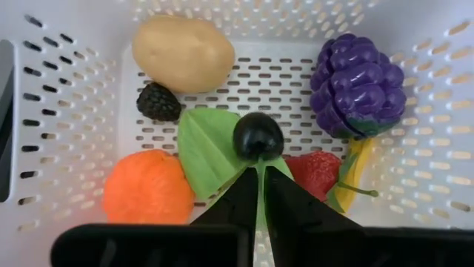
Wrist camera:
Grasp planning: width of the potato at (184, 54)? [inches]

About 2.2 inches

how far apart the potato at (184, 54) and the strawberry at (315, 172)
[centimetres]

About 9.8 centimetres

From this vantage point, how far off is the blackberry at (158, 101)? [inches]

About 5.6 inches

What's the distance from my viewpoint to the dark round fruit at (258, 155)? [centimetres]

About 10.9 centimetres

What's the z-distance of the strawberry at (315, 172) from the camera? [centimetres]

About 13.9 centimetres

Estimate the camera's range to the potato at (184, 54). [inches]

About 4.9 inches

